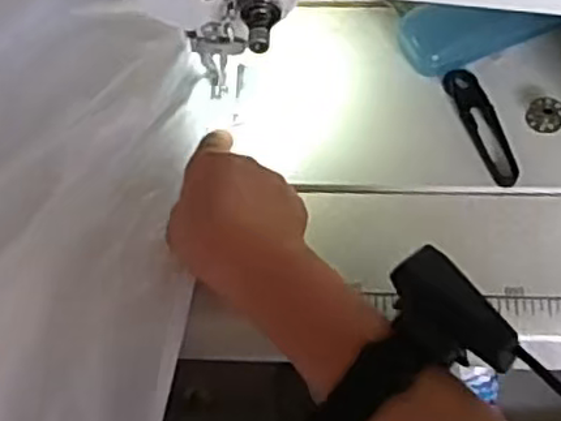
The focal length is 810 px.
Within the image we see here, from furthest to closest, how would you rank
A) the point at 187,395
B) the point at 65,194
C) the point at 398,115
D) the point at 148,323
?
the point at 187,395, the point at 398,115, the point at 65,194, the point at 148,323

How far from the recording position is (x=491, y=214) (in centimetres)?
54.9

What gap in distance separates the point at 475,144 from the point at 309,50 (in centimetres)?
15.2

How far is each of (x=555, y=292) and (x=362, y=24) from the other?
262 millimetres

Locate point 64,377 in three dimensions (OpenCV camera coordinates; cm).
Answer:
(-12.6, 9.7, 46.6)

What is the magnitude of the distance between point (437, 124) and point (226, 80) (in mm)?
161

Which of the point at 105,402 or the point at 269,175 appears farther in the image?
the point at 269,175

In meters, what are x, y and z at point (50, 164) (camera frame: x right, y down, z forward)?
(-0.158, -0.031, 0.548)

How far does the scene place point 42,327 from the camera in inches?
18.94

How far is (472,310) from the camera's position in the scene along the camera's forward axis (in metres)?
0.406

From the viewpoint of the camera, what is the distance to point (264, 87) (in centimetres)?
61.2

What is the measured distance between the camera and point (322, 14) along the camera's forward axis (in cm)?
65.4

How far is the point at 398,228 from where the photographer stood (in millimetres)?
548

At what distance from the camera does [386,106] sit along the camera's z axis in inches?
23.78

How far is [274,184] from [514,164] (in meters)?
0.177

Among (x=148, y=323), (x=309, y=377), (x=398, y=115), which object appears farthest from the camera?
(x=398, y=115)

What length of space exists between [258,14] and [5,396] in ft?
0.911

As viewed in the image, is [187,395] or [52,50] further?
[187,395]

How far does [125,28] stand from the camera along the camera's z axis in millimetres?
620

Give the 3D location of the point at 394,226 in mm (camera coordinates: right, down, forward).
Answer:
(77, 11, 549)

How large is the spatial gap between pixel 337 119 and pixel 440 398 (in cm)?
27.6

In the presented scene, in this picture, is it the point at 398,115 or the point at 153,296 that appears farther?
the point at 398,115

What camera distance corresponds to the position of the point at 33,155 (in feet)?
1.812
